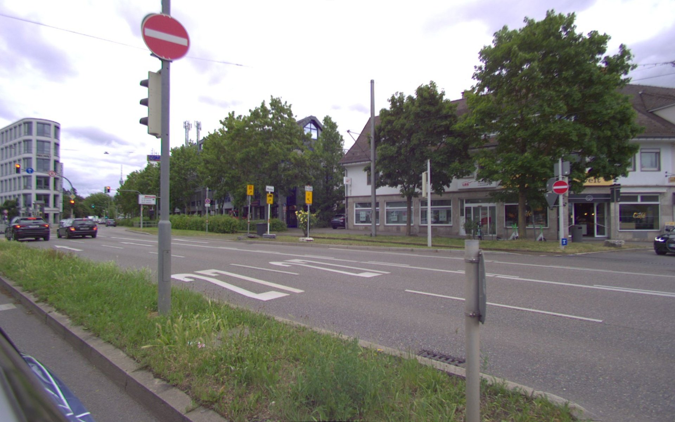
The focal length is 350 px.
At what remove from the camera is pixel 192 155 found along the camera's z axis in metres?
59.9

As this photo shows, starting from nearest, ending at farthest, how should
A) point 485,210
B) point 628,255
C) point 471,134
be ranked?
point 628,255
point 471,134
point 485,210

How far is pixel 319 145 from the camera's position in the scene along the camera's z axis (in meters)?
38.4

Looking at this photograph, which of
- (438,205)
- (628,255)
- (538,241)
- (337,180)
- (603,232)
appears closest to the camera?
(628,255)

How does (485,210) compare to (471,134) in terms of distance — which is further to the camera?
(485,210)

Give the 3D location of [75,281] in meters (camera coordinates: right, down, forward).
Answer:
(-5.14, 1.40, 7.01)

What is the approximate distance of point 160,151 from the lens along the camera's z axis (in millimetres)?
4627

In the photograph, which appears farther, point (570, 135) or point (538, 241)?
point (538, 241)

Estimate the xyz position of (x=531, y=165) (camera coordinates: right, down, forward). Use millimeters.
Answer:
(9560, -2067, 16803)

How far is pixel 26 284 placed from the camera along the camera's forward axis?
668 centimetres

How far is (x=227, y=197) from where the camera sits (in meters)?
52.6

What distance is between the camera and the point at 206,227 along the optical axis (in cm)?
3314

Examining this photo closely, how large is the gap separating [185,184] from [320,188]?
1195 inches

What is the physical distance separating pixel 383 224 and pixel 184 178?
4037cm

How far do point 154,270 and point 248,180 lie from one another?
112 ft

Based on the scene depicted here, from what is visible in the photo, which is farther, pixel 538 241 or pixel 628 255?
pixel 538 241

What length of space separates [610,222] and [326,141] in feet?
92.3

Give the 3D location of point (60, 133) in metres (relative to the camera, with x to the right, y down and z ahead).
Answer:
(-56.65, -15.49, 73.20)

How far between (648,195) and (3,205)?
91444 mm

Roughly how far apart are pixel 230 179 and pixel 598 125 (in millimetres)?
36869

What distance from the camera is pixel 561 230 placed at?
930 inches

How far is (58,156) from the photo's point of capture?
7291 cm

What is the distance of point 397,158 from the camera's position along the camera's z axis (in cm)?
2340
